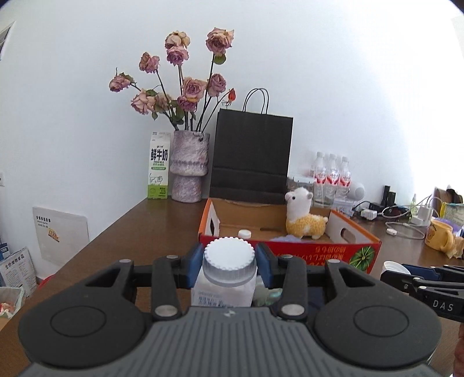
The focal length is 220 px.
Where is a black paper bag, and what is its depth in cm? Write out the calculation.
Position in the image: (252, 144)
Edge pixels: (213, 153), (288, 161)
Apparent span = sqrt((288 - 213)**2 + (161 - 153)**2) = 75 px
Real span ~ 25.1 cm
Depth = focal length * real span / apparent span = 220 * 25.1 / 75 = 73.6 cm
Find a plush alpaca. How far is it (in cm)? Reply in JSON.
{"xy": [302, 223], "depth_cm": 48.7}
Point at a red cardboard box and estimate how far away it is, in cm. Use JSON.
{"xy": [253, 215], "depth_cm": 54.2}
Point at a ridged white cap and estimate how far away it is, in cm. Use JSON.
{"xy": [229, 262], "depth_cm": 13.1}
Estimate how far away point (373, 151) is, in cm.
82.4
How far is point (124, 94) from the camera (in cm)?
74.4
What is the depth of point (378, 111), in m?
0.79
